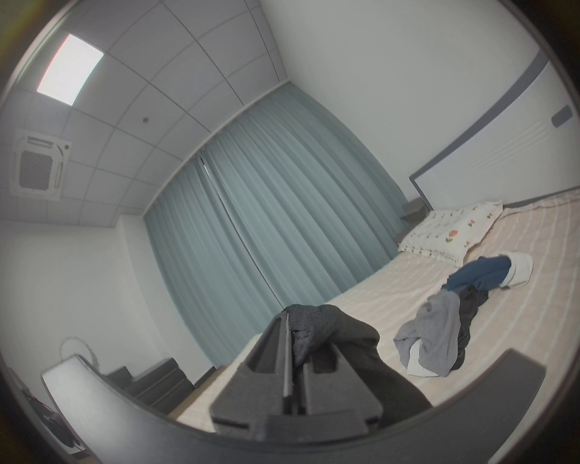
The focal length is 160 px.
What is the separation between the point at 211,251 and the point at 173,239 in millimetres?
783

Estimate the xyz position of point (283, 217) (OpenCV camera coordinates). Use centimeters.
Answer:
(-6.3, -15.9, 162.9)

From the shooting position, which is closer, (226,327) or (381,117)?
(381,117)

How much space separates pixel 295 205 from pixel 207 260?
1278 mm

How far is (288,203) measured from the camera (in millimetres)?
1625

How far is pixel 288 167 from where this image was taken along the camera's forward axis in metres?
1.644

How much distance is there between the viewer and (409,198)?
1.301m

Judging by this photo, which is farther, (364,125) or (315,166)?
(315,166)

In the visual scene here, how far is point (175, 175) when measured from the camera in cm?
203.4

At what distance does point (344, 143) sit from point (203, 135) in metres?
1.882

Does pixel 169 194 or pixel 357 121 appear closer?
pixel 357 121

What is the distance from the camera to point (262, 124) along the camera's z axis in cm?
174.8

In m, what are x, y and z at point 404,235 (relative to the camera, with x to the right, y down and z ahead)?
(1.072, 0.027, 1.250)

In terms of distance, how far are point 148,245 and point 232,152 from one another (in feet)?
6.811

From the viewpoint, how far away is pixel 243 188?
175.0cm

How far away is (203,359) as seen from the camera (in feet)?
5.705

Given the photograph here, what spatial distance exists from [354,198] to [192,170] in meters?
2.199

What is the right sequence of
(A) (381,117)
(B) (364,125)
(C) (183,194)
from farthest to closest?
1. (C) (183,194)
2. (B) (364,125)
3. (A) (381,117)

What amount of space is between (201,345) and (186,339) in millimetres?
237

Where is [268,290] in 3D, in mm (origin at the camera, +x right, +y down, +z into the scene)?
(-232, 625, 1623)

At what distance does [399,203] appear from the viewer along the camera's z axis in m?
1.417

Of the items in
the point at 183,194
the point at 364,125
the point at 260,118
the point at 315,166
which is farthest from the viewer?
the point at 183,194

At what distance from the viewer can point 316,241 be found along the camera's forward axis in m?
1.544
